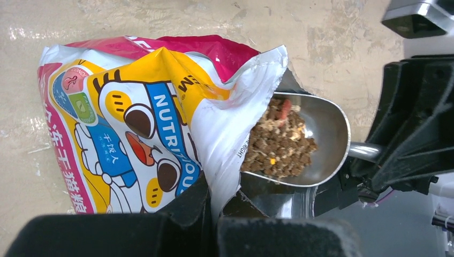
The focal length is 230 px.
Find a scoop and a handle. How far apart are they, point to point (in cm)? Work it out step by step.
Scoop: at (322, 113), depth ≈ 20.8 cm
Handle: at (364, 151), depth ≈ 22.3 cm
Offset across the image ≈ 6.0 cm
Depth offset = 22.3 − 20.8 = 1.5 cm
Total distance = √(offset across the image² + depth offset²) = √(6.0² + 1.5²) = 6.2 cm
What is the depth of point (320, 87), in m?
0.511
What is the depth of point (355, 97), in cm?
55.5
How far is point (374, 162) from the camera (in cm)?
22.9
